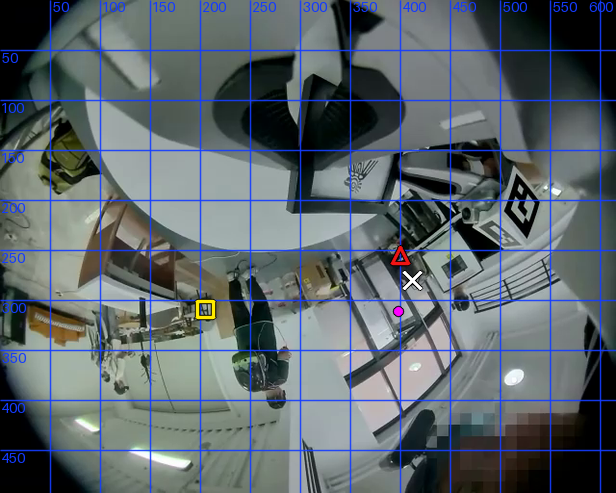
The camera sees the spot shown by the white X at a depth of 3.26 m.
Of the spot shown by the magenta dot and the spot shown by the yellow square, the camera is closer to the spot shown by the yellow square.
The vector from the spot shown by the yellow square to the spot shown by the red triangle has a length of 4.93 m.
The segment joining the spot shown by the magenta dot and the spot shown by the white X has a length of 0.91 m.
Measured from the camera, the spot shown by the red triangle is 3.57 m away.
